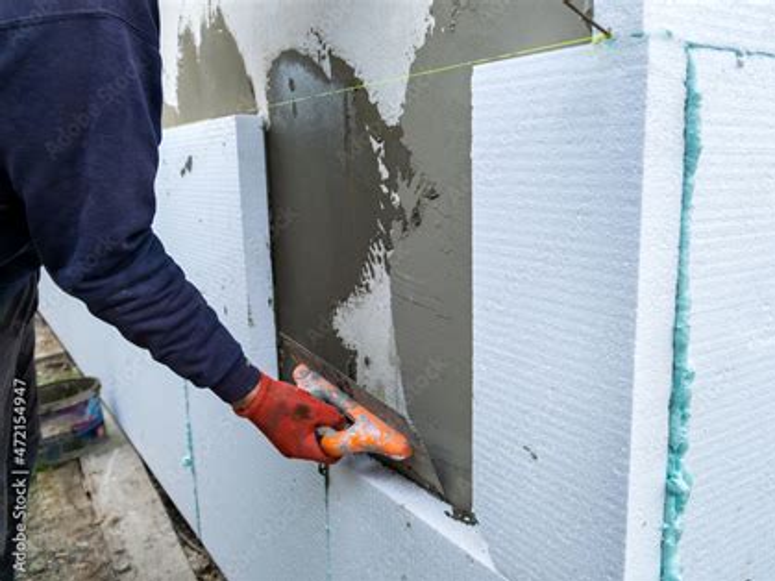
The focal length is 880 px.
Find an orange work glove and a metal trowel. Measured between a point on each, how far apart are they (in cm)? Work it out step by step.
Orange work glove: at (291, 419), depth ~ 100.6 cm
Metal trowel: at (363, 420), depth ~ 103.0 cm
Offset in the image plane ~ 8.1 cm
Depth offset = 103.0 - 100.6 = 2.4 cm
Total distance = sqrt(offset in the image plane**2 + depth offset**2) = sqrt(8.1**2 + 2.4**2) = 8.4 cm
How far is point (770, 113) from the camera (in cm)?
74.7
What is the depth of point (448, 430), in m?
0.932
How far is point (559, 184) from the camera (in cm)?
72.4
